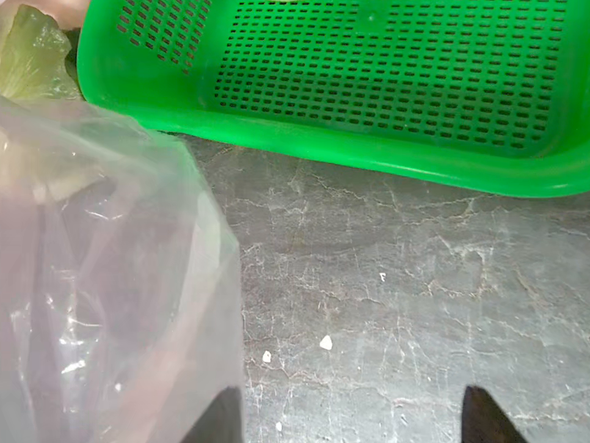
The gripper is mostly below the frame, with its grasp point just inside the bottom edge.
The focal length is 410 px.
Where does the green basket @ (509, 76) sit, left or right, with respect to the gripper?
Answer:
right
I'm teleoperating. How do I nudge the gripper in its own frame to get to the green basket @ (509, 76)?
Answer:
0.110m to the right / 0.022m up / 0.222m forward
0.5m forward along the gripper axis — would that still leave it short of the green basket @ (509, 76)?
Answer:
no
